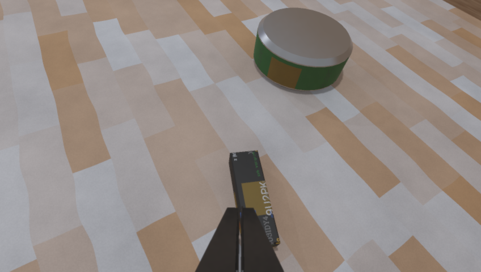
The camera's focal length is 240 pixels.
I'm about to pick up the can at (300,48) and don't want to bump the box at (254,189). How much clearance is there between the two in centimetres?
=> 7.9 cm.
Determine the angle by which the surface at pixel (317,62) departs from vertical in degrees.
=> 46 degrees.
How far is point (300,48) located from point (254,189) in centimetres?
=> 12.2 cm.
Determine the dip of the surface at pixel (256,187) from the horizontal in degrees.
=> 0 degrees.
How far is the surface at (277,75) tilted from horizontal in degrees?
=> 90 degrees.
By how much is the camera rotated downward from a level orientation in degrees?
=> 54 degrees.
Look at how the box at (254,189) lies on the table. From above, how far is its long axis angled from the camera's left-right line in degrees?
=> 80 degrees.
